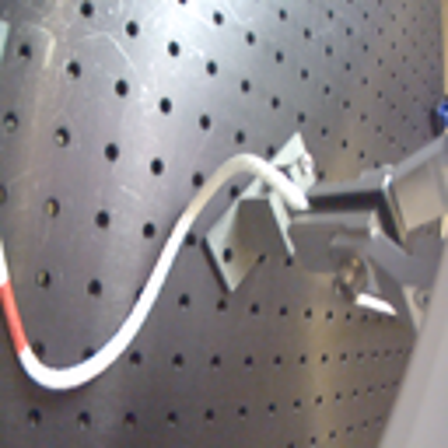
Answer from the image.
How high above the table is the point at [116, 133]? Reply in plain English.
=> It's 0.0 inches up.
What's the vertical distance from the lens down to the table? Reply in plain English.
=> The camera is at 6.6 inches.
